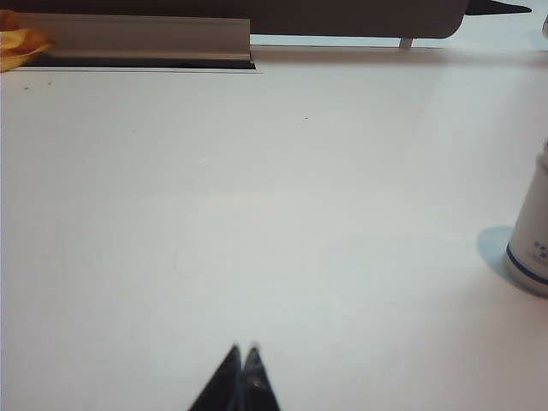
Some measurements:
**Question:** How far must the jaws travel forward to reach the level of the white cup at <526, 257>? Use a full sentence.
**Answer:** The forward offset of the white cup at <526, 257> from the gripper's fingertips along the tool axis is 16.0 cm.

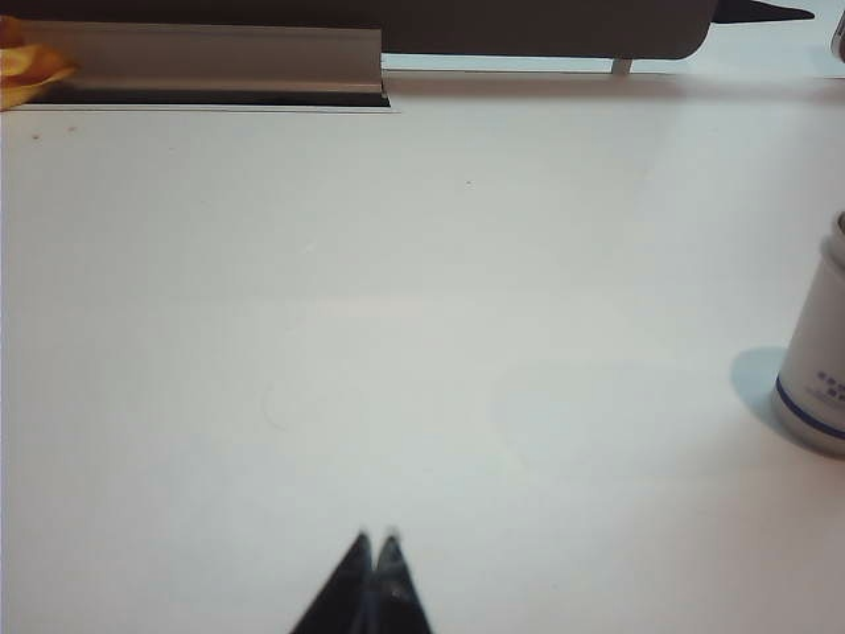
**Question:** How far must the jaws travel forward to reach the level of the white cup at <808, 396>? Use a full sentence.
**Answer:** The forward offset of the white cup at <808, 396> from the gripper's fingertips along the tool axis is 16.0 cm.

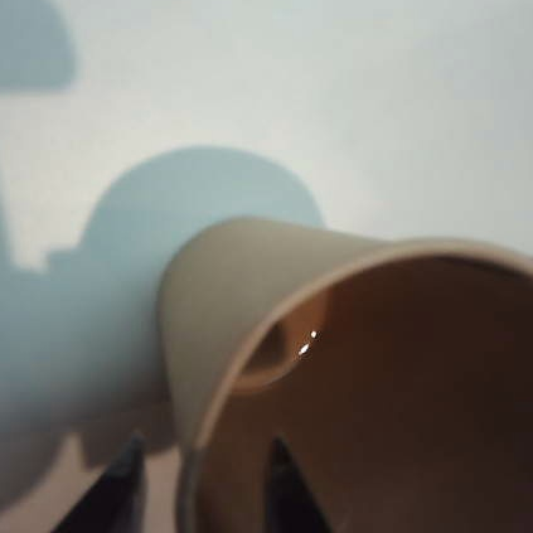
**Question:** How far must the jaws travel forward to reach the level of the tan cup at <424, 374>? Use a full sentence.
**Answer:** The forward offset of the tan cup at <424, 374> from the gripper's fingertips along the tool axis is 4.3 cm.

